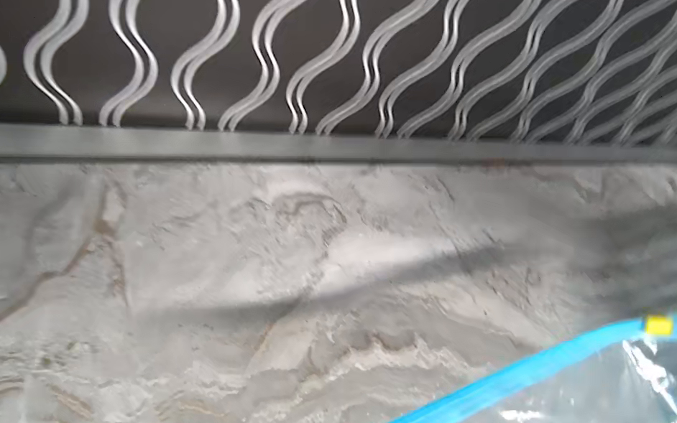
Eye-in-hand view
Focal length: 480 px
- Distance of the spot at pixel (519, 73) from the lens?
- 16.9 inches
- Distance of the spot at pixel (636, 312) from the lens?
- 17.6 inches
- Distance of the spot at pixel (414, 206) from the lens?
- 14.8 inches
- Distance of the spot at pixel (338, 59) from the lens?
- 13.3 inches
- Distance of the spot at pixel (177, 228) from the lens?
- 10.7 inches
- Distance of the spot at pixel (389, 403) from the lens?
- 11.3 inches
